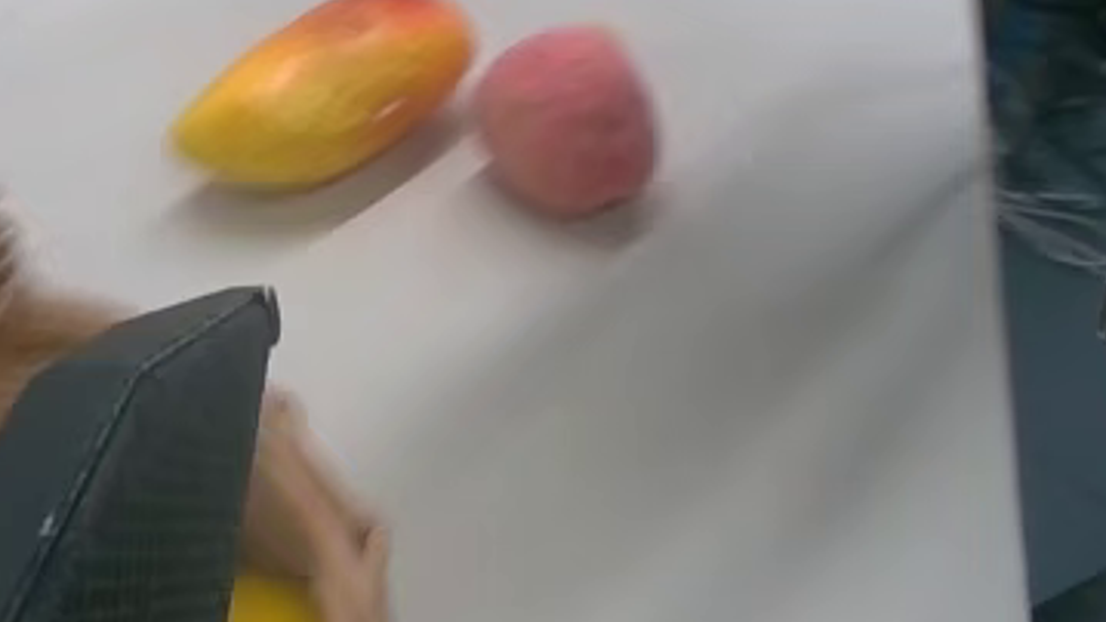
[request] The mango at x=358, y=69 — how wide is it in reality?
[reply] 5 centimeters or so.
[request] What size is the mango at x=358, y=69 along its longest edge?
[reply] I make the mango at x=358, y=69 about 10 centimeters.
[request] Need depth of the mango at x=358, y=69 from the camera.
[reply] The depth is 40 centimeters.
